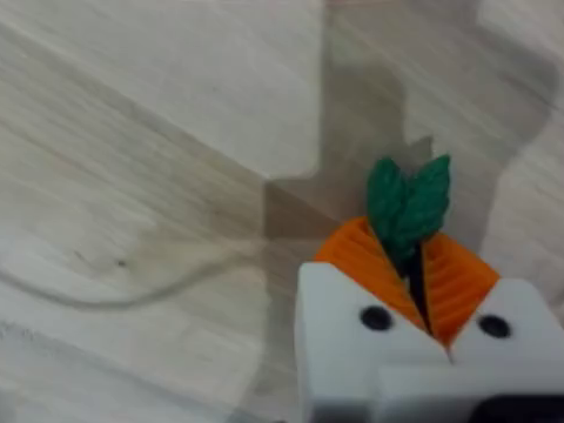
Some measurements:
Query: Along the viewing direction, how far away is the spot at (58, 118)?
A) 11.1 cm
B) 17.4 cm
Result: B
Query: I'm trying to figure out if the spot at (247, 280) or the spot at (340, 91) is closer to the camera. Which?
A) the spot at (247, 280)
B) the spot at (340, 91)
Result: B
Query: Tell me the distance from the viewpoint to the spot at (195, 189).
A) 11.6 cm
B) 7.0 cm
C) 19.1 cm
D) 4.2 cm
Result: C
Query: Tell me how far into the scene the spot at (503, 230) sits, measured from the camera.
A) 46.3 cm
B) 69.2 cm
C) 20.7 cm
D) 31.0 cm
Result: C
